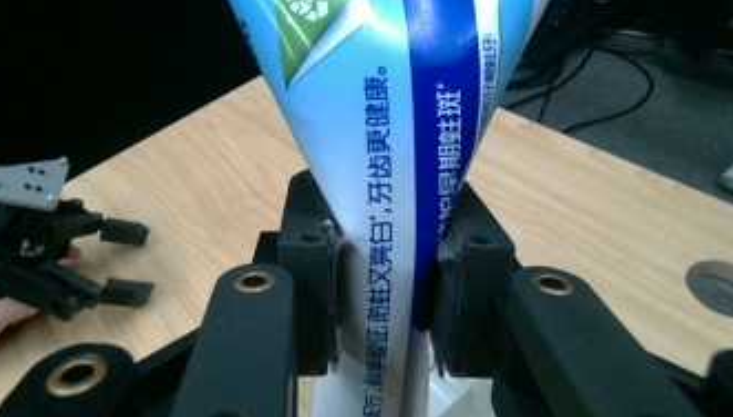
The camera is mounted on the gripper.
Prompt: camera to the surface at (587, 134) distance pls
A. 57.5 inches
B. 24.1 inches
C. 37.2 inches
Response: A. 57.5 inches

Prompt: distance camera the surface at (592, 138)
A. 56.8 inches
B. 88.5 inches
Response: A. 56.8 inches

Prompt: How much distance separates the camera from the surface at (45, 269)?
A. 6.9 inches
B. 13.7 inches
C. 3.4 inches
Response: B. 13.7 inches

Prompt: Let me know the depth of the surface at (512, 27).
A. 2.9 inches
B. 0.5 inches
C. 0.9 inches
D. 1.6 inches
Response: A. 2.9 inches

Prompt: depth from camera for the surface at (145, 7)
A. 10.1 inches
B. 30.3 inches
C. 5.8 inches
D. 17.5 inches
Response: B. 30.3 inches

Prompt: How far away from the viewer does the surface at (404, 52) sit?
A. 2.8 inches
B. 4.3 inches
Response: A. 2.8 inches

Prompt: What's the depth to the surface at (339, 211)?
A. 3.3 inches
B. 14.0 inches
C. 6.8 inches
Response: A. 3.3 inches

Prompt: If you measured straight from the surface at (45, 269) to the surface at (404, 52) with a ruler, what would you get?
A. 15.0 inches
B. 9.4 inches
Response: A. 15.0 inches

